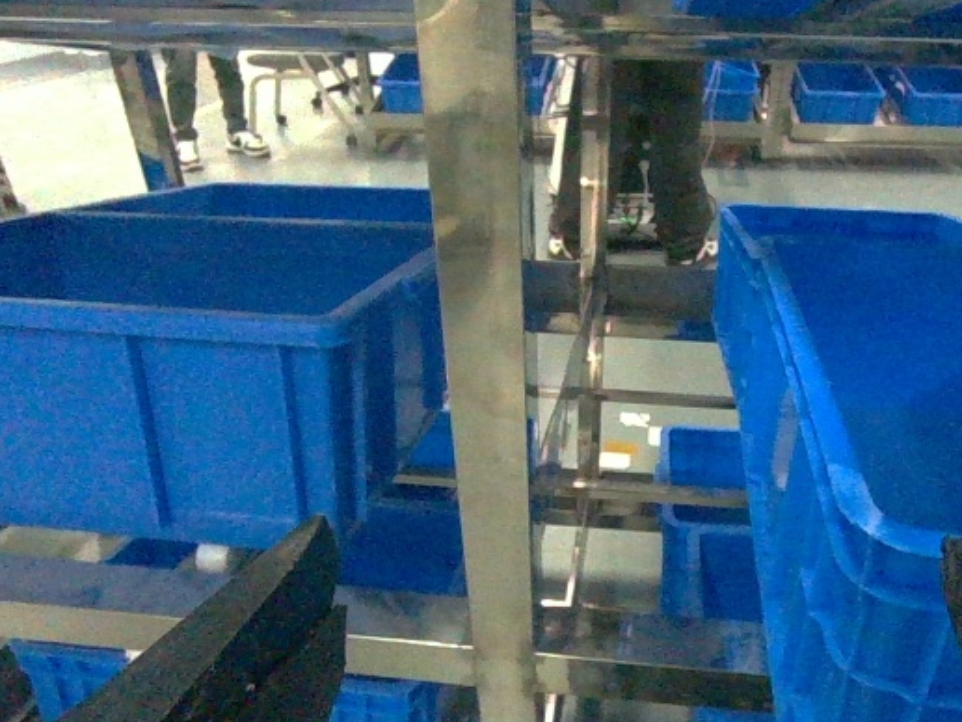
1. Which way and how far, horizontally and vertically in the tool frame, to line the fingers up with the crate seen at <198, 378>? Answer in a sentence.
Aligning the claw with the crate seen at <198, 378> in the end effector's frame takes 25 centimetres left and 18 centimetres down.
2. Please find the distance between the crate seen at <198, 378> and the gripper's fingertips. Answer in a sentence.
The distance from the fingertips to the crate seen at <198, 378> is 44 centimetres.
